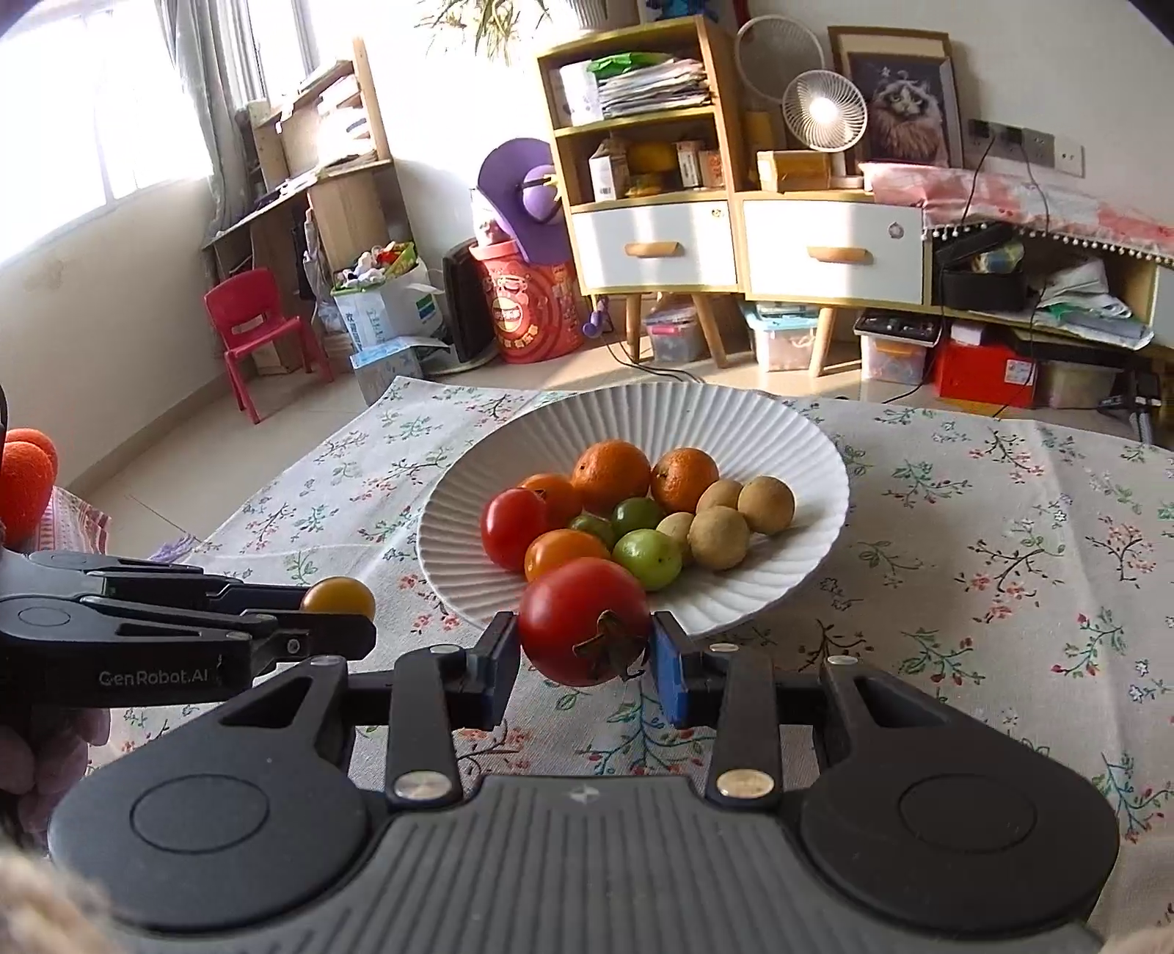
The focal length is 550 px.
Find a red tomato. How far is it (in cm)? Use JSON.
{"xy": [588, 604], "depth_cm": 13.1}
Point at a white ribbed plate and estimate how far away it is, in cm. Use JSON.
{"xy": [748, 432], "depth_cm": 29.7}
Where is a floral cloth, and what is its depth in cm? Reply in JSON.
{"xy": [1000, 561], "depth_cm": 21.1}
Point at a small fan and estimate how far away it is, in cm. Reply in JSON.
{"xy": [825, 111], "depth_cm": 82.1}
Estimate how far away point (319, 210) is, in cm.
143.1
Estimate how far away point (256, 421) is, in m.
1.607
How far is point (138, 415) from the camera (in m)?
1.736
